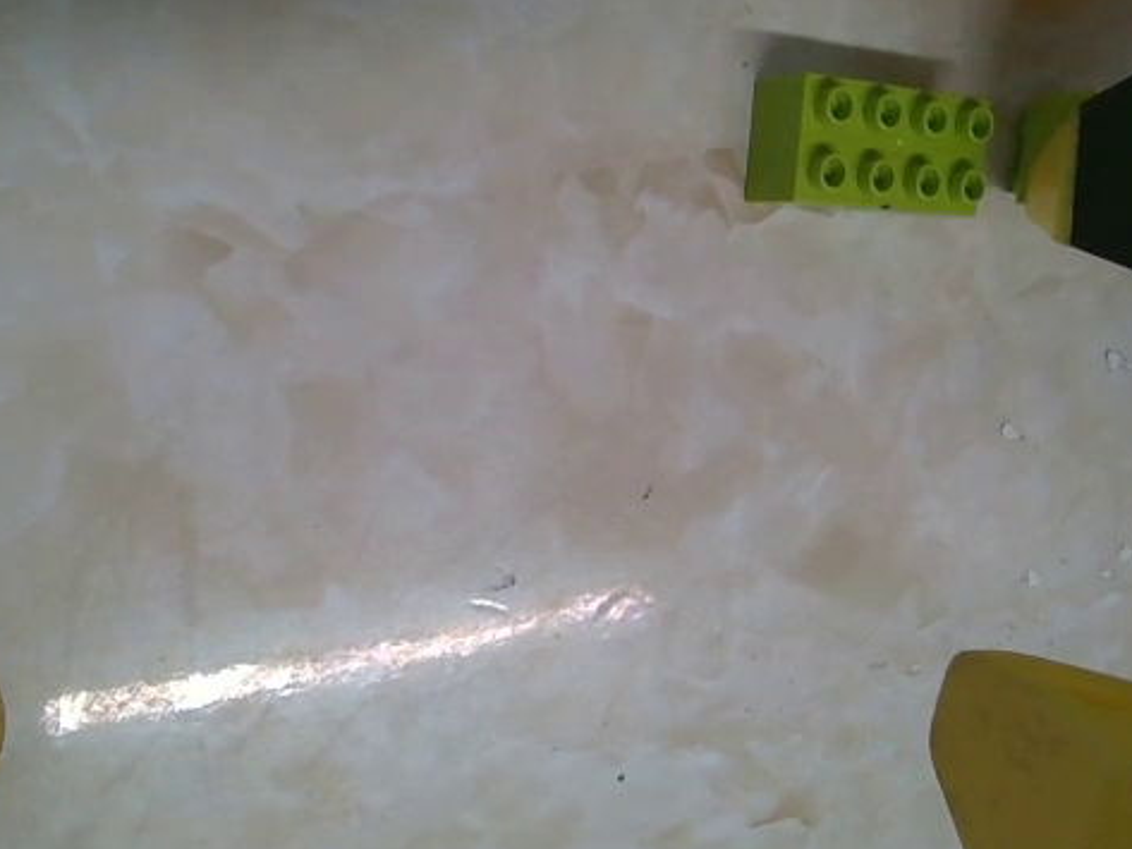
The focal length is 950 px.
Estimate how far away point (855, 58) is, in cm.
25.5
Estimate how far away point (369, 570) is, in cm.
22.2
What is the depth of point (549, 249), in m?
0.228
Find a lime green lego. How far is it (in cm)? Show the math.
Location: (841, 142)
Opposite edges: (866, 206), (874, 85)
Span in pixels = √((874 − 866)² + (206 − 85)²) = 121 px
Physical span ≈ 3.0 cm
Depth = focal length × physical span ÷ span in pixels = 950 × 3.0 ÷ 121 = 23.6 cm
